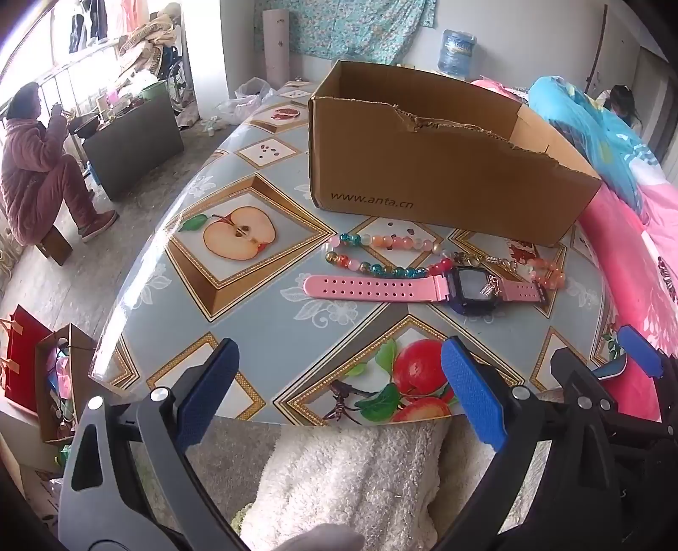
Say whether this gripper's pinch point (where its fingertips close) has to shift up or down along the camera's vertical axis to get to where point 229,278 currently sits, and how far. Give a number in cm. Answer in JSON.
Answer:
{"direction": "up", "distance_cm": 2.8}

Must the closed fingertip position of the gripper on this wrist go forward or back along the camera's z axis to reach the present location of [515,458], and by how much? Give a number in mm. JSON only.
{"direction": "back", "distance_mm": 90}

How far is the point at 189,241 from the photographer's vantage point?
222 millimetres

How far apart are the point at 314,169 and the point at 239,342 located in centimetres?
15.6

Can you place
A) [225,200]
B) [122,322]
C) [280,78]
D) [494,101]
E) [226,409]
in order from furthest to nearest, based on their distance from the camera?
[280,78]
[494,101]
[225,200]
[122,322]
[226,409]

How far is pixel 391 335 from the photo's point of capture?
185 mm

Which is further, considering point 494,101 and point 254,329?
point 494,101

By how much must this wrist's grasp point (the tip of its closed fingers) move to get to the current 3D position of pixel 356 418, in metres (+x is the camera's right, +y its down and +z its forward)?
(0.010, 0.062, 0.019)

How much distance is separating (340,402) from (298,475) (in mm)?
79

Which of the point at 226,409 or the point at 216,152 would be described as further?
the point at 216,152

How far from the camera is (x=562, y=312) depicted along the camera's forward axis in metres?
0.20

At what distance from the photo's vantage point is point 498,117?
31.7 centimetres

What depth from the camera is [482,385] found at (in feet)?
0.24

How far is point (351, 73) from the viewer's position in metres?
0.30

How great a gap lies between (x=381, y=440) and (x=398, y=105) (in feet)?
1.39

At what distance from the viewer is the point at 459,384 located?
0.298 ft

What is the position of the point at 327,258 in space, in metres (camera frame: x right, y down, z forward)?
(-0.011, -0.010, 0.216)

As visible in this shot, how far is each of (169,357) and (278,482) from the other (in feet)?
0.43

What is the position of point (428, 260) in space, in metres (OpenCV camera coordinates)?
(0.080, -0.009, 0.228)

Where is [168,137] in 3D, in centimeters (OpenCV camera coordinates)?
(-98.3, -75.3, 110.3)

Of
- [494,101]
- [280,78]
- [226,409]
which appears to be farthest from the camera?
[280,78]

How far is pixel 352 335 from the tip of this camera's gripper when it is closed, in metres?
0.06

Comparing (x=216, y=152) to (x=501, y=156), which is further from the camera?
(x=216, y=152)

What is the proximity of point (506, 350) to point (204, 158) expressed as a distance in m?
1.49

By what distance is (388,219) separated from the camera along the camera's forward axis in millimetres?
254

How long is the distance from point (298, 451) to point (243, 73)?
2.10 m

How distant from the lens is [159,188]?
103.5 centimetres
